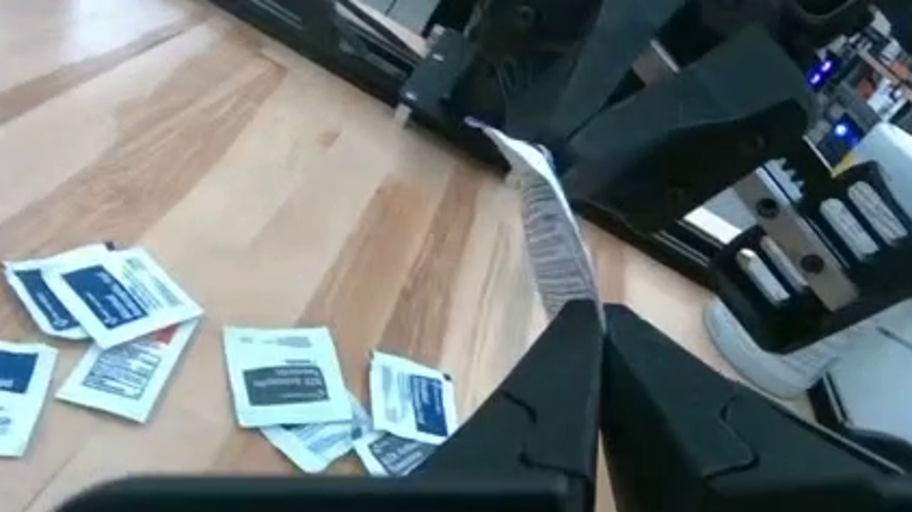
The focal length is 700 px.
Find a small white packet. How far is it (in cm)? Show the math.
Position in the image: (282, 359)
Endpoints: (230, 378), (340, 370)
Size in the image = √((340 − 230)² + (378 − 370)²) = 110 px
True size ≈ 5.1 cm
Distance from the camera = focal length × true size / size in the image = 700 × 5.1 / 110 = 32.5 cm
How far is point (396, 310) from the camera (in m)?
0.410
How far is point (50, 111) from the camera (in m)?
0.380
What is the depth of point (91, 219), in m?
0.342
